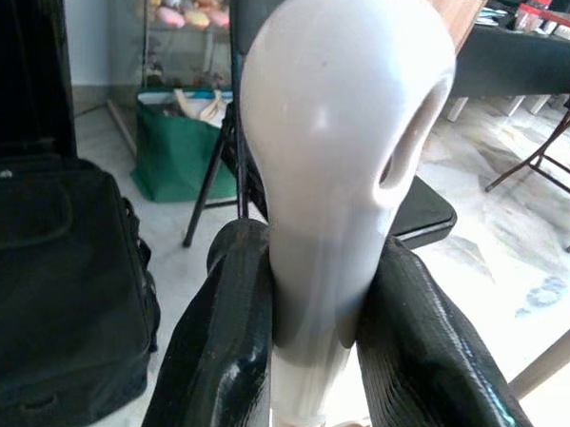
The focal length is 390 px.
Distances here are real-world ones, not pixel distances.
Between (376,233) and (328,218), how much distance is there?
0.033ft

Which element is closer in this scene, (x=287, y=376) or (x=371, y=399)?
(x=371, y=399)

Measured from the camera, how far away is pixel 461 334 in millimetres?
59

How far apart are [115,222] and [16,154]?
31.0cm

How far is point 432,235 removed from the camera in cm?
74.3

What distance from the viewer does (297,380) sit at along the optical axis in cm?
9.6

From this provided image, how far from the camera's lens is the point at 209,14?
107.7 cm

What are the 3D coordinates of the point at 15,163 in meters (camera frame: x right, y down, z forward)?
(-0.555, -0.104, 0.791)

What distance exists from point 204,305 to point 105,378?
61.9cm

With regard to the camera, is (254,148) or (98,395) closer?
(254,148)

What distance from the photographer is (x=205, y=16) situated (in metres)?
1.066

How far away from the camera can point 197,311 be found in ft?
0.216

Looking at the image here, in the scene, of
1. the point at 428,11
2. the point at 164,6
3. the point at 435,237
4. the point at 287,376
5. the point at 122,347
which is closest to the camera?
the point at 428,11

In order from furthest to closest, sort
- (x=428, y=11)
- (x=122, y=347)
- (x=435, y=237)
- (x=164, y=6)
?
(x=164, y=6) → (x=435, y=237) → (x=122, y=347) → (x=428, y=11)

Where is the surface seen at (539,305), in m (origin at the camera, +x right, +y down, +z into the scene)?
(0.830, 0.301, 1.260)

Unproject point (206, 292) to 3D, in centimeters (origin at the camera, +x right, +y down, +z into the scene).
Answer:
(-1.4, 1.4, 6.8)

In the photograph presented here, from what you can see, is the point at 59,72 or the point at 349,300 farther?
the point at 59,72

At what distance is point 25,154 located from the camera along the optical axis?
0.841m

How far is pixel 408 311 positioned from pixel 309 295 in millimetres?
18

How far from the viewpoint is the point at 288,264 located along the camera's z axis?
68mm

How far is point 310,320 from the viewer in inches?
2.94

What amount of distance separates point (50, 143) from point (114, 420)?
59.8 cm

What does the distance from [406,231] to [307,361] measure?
653 mm
